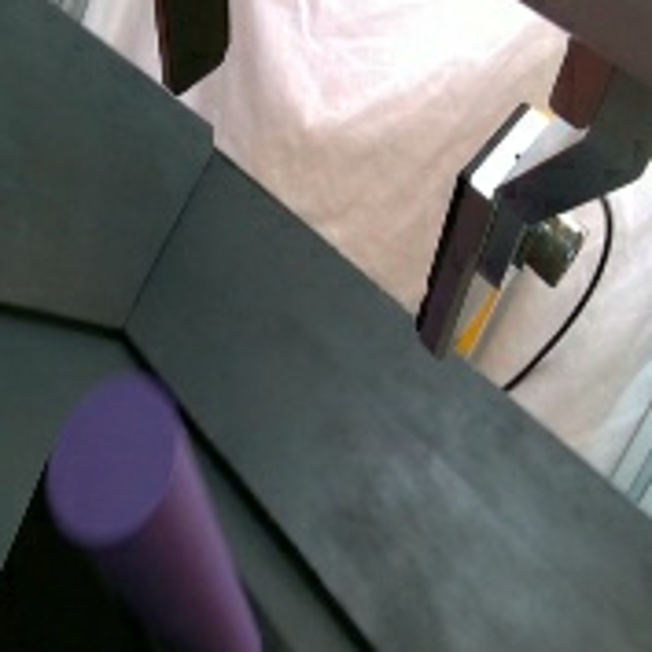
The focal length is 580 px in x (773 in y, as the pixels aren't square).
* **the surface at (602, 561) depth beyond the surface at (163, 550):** 28cm
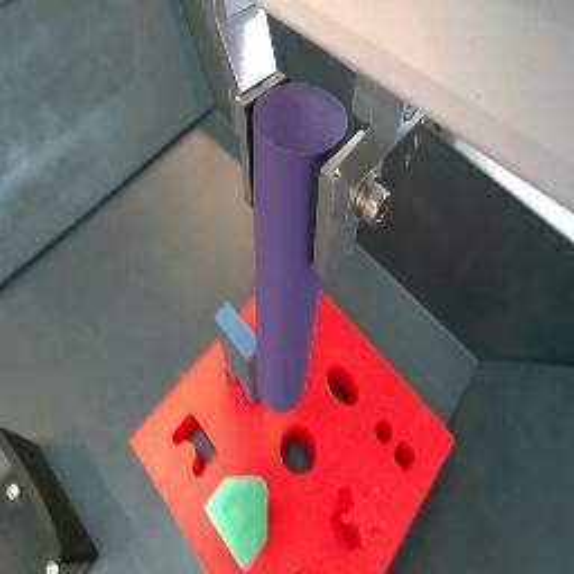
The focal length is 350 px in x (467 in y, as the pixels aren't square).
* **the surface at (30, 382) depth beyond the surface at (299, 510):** 8cm
